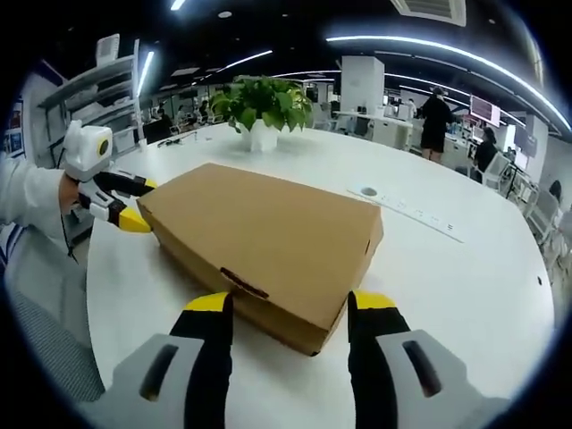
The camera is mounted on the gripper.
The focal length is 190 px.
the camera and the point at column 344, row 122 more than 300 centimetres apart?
Yes.
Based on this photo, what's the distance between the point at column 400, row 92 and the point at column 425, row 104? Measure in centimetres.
About 445.0 centimetres apart.
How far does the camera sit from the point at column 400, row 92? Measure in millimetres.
4624 millimetres.
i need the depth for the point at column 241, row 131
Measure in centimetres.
Its depth is about 68.1 centimetres.
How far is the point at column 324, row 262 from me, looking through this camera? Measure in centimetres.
The camera is 12.0 centimetres from the point at column 324, row 262.
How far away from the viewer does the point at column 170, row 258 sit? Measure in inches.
The depth is 9.7 inches.
